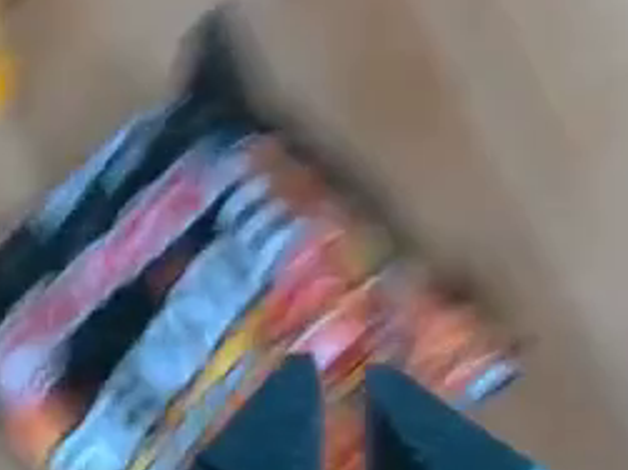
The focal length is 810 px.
sensor-to-point at (524, 243) distance (cm) = 23
the point at (431, 423) camera range (cm) = 9
the point at (379, 93) z distance from camera (cm) = 23
Euclidean the point at (431, 423)–the point at (524, 243) (cm) = 16
depth at the point at (606, 173) (cm) = 23
